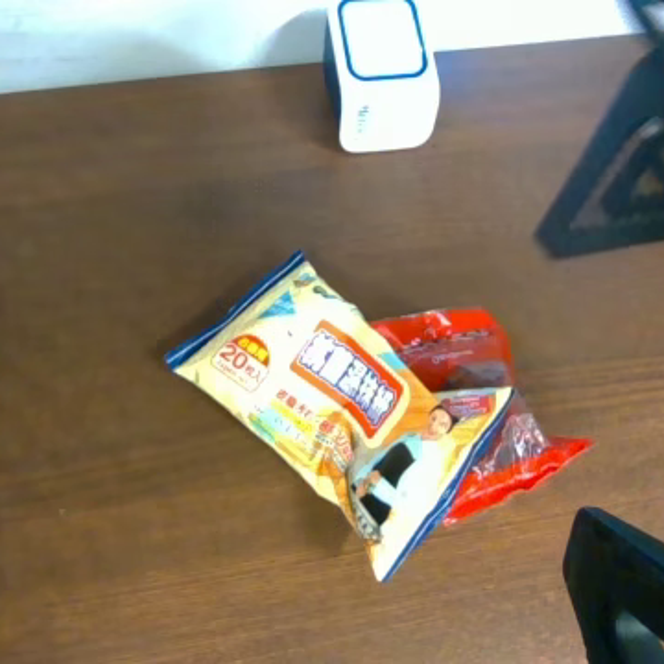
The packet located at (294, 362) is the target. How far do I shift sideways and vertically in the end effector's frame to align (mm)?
12 mm right and 123 mm down.
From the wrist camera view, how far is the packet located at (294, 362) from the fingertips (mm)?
309 mm.
